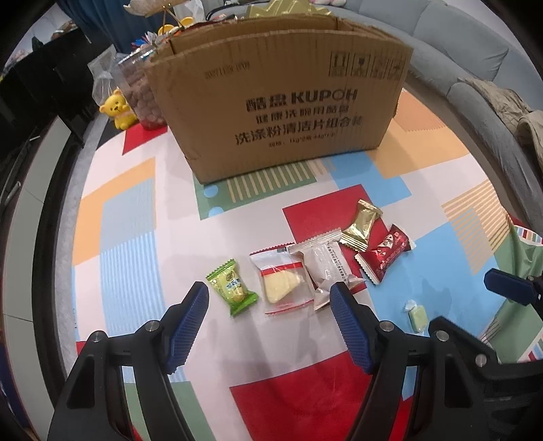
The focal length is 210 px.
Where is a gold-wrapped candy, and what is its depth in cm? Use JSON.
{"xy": [355, 236], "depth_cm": 18.3}
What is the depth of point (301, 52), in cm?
10.8
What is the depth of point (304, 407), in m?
0.134
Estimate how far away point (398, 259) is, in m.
0.179
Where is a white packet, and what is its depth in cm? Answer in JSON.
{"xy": [325, 262], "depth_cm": 15.8}
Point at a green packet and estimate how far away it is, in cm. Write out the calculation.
Pixel: (225, 281)
Edge pixels: (218, 266), (246, 308)
Size in the image = √((246 - 218)² + (308 - 266)²) = 50 px
True size ≈ 4.4 cm
Depth = focal length × true size / size in the image = 210 × 4.4 / 50 = 18.5 cm
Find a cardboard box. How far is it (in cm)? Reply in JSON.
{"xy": [251, 94], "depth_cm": 13.6}
